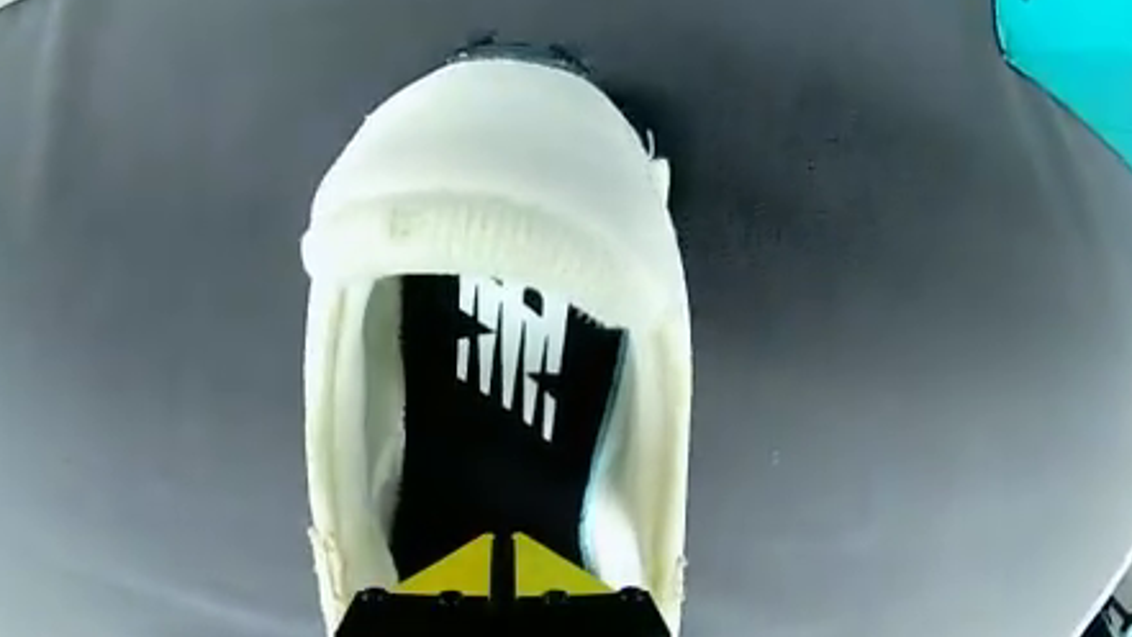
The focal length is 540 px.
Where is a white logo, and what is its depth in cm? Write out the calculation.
Location: (522, 342)
Endpoints: (457, 351), (561, 364)
Apparent span = √((561 − 457)² + (364 − 351)²) = 105 px
True span ≈ 2.8 cm
Distance from the camera = focal length × true span / apparent span = 540 × 2.8 / 105 = 14.4 cm
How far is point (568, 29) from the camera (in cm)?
14.2
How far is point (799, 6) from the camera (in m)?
0.133
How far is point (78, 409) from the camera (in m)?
0.197
